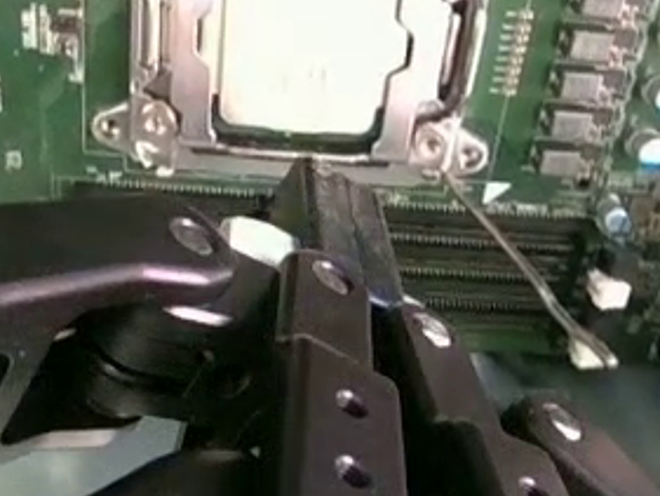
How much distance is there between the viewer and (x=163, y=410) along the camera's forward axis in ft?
0.358

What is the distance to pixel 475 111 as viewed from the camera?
0.243 m

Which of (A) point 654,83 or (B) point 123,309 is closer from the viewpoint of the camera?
(B) point 123,309

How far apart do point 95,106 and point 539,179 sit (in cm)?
11.8

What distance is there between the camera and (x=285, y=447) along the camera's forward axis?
0.081 meters

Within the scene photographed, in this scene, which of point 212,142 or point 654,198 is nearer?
point 212,142

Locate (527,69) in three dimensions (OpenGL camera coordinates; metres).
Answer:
(0.049, 0.044, -0.238)

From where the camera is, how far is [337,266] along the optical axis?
123 millimetres

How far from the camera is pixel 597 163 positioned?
253 mm

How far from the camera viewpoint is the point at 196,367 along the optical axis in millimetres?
110

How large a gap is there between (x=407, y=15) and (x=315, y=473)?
161 millimetres

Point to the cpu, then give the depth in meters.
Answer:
(304, 41), 0.222 meters

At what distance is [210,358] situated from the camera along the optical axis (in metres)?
0.110

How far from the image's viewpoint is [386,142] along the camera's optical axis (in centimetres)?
23.7

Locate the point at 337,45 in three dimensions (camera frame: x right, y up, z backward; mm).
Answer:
(1, 48, -223)

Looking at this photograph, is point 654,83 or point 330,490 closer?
point 330,490

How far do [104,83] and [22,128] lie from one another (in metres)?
0.025
